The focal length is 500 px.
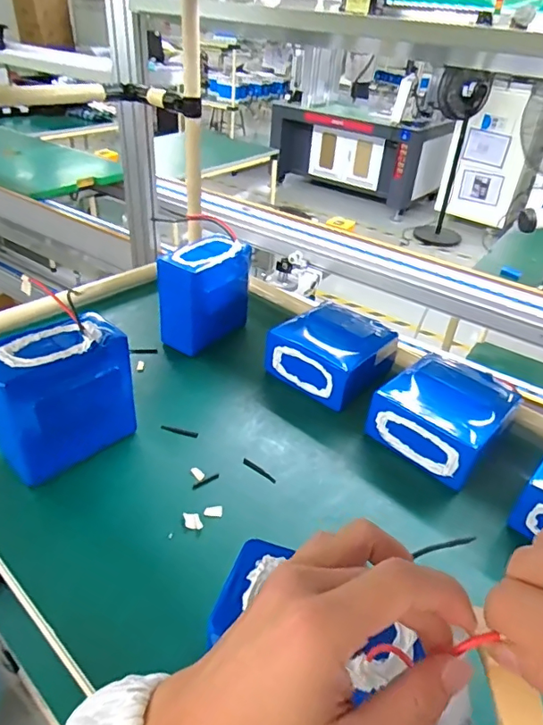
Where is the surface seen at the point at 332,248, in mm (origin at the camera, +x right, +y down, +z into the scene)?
(198, -368, 1627)

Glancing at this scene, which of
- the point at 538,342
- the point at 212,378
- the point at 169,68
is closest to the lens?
the point at 212,378

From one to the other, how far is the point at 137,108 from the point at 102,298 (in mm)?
509

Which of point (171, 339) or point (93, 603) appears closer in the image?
point (93, 603)

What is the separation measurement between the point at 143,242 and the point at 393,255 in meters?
0.74

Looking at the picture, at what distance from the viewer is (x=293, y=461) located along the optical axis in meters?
0.64

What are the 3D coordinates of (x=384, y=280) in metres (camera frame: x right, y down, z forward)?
(0.363, -0.262, 1.613)

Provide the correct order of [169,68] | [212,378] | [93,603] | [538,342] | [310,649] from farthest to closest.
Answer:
[538,342] > [169,68] > [212,378] > [93,603] > [310,649]

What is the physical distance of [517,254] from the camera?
64.02 inches

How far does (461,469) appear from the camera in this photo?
0.58 m

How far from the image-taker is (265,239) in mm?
1562

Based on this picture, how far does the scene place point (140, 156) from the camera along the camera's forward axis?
4.003 feet

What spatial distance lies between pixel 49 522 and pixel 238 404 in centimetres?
28.6

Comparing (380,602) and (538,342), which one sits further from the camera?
(538,342)

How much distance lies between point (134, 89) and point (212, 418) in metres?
0.63

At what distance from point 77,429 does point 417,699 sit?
0.48 meters

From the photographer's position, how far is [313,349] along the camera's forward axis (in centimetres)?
70.4

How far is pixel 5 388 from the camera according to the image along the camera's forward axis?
0.50 metres

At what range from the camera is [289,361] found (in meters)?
0.74

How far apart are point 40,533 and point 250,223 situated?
46.20 inches

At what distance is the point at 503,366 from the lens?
2.03 metres

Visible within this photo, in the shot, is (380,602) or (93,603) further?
(93,603)

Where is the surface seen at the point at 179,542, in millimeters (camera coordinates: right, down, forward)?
(-97, 190, 530)
